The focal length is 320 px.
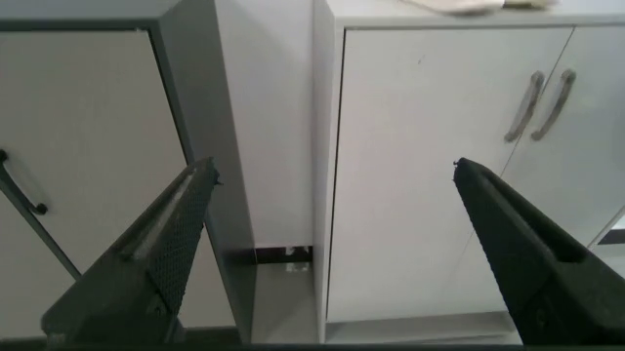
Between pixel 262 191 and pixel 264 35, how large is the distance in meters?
0.297

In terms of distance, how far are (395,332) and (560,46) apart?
0.560m

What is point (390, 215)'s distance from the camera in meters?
0.394

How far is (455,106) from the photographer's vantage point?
30.7 centimetres

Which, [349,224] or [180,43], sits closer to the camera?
[180,43]

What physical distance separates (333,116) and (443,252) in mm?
273

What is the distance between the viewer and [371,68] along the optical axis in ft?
0.902

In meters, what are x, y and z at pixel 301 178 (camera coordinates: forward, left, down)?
(0.627, 0.023, -0.005)

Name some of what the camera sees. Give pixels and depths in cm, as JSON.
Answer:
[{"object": "handles", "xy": [534, 102], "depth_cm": 30.6}]

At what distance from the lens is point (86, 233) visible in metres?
0.377

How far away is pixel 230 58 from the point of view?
47.1 centimetres

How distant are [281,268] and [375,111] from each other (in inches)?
21.73

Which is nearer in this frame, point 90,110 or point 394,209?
point 90,110

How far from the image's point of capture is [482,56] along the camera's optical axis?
279 millimetres

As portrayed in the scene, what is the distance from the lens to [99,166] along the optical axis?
0.316m

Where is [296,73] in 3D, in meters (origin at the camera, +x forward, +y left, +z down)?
(0.495, 0.026, -0.166)

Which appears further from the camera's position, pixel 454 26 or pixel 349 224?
pixel 349 224

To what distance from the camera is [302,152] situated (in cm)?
58.7
